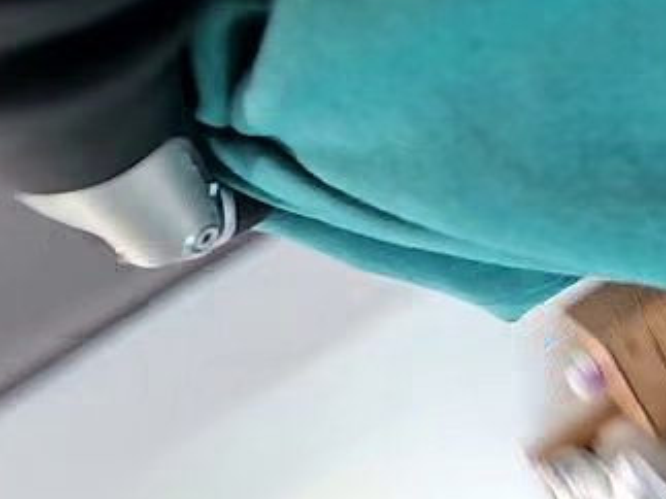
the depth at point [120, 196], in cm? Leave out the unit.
9.2
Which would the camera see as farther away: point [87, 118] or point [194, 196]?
point [194, 196]
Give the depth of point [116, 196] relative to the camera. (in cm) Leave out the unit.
9.2
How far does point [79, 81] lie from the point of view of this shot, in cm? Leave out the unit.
7.1
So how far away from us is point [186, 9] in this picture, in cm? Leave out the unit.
7.2
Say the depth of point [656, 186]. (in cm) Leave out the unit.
6.2
